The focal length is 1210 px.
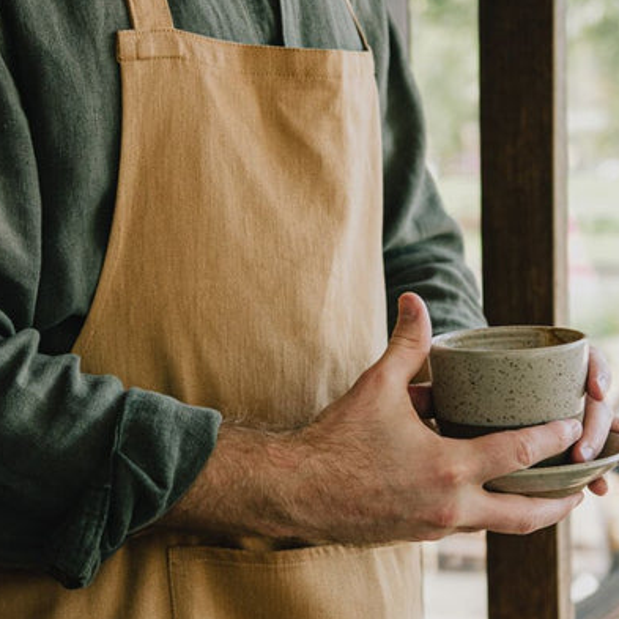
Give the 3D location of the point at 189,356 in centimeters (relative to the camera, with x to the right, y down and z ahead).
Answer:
(-10, 4, 101)

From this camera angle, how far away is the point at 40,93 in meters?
0.94

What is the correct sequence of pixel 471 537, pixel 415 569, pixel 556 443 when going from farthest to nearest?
1. pixel 471 537
2. pixel 415 569
3. pixel 556 443

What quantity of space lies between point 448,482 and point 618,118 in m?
3.56

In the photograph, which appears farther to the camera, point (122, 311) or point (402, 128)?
point (402, 128)

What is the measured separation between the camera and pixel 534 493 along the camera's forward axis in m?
0.98

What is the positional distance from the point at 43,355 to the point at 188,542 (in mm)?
212

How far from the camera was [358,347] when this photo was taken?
3.72 feet

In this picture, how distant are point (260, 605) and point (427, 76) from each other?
156 inches

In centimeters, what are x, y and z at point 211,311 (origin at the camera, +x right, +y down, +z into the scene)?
(-8, 0, 102)

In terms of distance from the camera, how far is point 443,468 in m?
0.94

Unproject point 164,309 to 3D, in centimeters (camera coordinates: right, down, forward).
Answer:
(-12, 0, 100)

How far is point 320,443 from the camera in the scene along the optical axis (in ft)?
3.10

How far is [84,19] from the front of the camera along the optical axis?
3.17 ft

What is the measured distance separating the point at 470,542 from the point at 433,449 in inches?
86.6

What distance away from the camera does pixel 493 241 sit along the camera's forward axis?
1396 mm

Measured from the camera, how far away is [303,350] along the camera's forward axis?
1.06 metres

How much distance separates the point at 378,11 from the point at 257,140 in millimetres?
383

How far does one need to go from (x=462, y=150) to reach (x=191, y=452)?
3284 millimetres

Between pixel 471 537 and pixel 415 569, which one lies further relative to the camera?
pixel 471 537

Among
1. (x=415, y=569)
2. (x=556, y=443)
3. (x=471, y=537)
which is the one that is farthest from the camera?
(x=471, y=537)

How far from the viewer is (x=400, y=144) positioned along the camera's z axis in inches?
54.6

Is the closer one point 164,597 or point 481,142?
point 164,597
